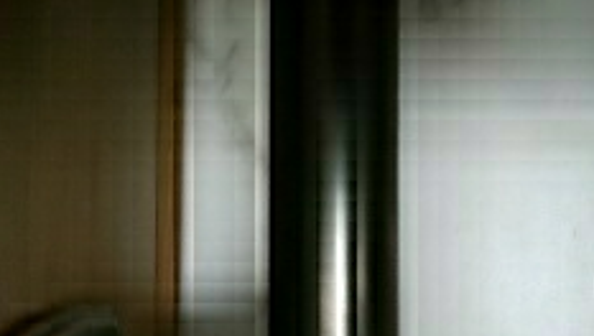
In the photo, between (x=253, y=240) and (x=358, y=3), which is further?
(x=253, y=240)

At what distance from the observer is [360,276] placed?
12.5 cm

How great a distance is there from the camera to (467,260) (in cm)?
20.3

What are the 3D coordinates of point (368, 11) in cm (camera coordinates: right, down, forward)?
(1.1, -2.5, 12.4)

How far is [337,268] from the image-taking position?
124 millimetres

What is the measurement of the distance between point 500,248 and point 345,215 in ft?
0.294

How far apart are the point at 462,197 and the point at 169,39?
3.34 inches

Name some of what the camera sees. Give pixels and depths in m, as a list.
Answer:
- handle (335, 151): 0.124 m

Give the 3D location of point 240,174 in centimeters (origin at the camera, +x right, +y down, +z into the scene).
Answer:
(-1.5, 0.2, 21.2)

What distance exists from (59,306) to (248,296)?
0.244 ft

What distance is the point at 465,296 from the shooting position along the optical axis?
7.98 inches

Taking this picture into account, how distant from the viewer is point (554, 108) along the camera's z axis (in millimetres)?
198

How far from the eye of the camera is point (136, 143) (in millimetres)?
177

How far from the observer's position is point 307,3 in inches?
4.87

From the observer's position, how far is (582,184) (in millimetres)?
197

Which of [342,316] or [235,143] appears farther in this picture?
[235,143]

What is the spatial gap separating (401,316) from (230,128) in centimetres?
6.7

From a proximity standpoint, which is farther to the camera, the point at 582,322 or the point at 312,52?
the point at 582,322
